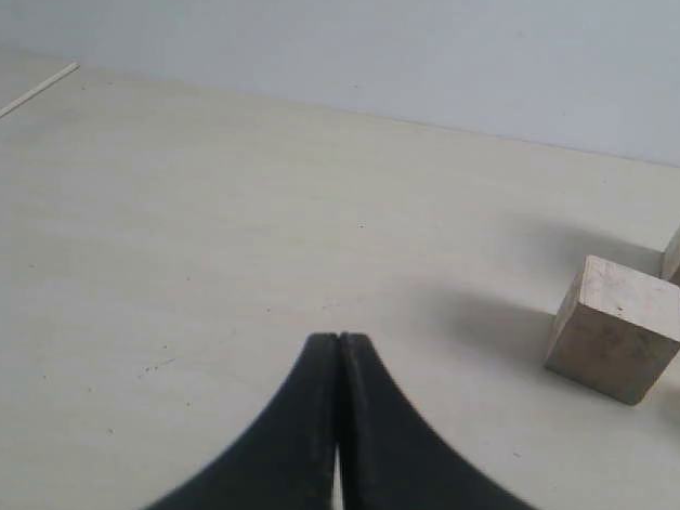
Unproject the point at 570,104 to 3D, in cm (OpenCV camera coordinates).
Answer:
(26.7, -17.5, 61.7)

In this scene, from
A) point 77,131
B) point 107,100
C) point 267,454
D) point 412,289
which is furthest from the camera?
point 107,100

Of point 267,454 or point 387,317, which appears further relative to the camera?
point 387,317

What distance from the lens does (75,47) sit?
2.212 feet

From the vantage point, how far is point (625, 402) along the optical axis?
341mm

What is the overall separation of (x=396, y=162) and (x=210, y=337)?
0.991 feet

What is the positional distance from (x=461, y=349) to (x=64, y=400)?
0.242m

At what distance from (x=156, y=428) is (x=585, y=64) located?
1.858 feet

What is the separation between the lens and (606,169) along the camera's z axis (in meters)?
0.612

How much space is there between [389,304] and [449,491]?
32.8 cm

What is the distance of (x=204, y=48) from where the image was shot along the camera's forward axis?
25.39 inches

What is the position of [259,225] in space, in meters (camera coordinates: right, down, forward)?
(-0.068, -0.025, 0.449)

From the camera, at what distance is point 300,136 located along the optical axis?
1.938 ft

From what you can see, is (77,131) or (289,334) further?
(77,131)

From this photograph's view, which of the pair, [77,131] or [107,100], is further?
[107,100]

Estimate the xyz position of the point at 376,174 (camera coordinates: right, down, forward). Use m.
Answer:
(0.037, -0.082, 0.542)

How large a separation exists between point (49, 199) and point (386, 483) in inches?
18.12

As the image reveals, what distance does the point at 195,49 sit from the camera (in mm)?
647

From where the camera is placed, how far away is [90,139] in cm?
53.5

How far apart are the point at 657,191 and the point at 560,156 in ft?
0.350

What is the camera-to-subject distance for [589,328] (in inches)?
12.81

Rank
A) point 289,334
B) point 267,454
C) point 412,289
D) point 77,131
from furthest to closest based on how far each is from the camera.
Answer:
point 77,131 > point 412,289 > point 289,334 > point 267,454

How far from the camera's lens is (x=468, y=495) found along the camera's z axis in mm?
63
